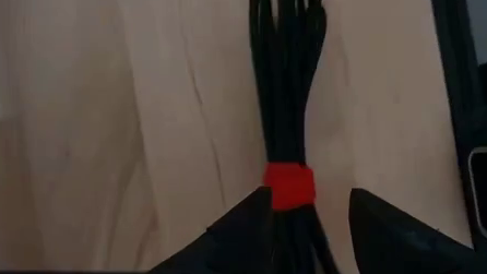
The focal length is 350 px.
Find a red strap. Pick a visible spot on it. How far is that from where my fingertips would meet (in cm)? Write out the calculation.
Where the fingertips would meet: at (317, 208), depth: about 11.0 cm
Red strap: at (287, 187), depth: about 14.3 cm
Ahead = object depth - fingertip depth = 14.3 - 11.0 = 3.3 cm
Right of the fingertips: about -0.9 cm
Down from the fingertips: about -0.3 cm
Straight-line distance = sqrt(ahead^2 + right^2 + down^2) = sqrt(3.3^2 + (-0.9)^2 + (-0.3)^2) = 3.4 cm
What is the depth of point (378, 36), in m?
0.177
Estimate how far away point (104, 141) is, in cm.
15.1
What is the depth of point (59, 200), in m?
0.146
